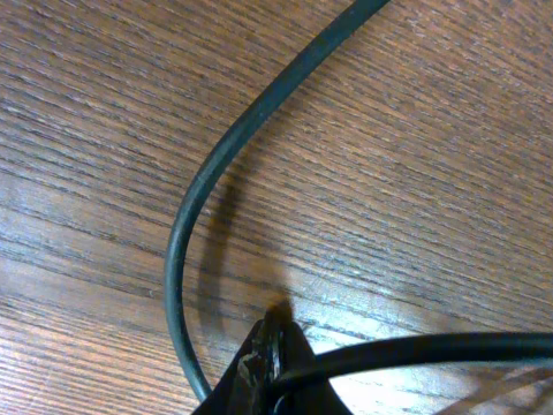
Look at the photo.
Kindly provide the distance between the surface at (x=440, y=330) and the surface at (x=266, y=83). around 0.080 m
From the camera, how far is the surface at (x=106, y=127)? around 0.079 m
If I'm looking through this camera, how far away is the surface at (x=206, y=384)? around 0.099 m
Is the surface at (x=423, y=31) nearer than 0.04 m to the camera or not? no
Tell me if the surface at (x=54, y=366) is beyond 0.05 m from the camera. yes
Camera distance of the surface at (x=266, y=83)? around 0.079 m
